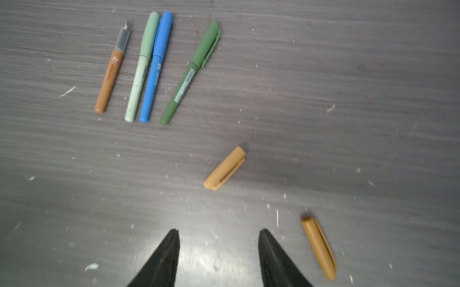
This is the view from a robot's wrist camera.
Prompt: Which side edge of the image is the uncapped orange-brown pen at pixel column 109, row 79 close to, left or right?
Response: Left

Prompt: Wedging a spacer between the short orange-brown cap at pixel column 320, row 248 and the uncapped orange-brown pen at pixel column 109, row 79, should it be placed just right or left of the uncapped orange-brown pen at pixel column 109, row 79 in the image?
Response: Right

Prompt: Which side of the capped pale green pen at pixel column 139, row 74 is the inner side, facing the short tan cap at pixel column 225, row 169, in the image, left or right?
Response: Right

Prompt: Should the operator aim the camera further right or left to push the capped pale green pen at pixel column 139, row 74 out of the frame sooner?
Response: Right

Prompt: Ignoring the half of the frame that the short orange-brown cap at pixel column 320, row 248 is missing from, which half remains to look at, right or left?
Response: Right

